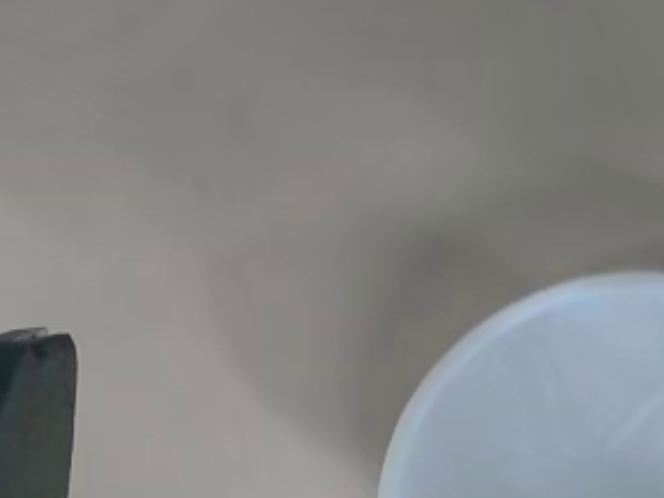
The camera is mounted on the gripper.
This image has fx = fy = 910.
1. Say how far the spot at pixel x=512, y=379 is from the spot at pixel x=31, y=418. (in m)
The distance is about 0.062 metres.
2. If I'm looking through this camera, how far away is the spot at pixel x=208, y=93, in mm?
It's 130 millimetres away.
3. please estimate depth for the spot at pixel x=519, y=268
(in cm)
Its depth is about 12.5 centimetres.
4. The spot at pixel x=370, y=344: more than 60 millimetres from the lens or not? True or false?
true
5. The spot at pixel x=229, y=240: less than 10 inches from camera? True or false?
true
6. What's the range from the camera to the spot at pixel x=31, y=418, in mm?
Maybe 80 millimetres.
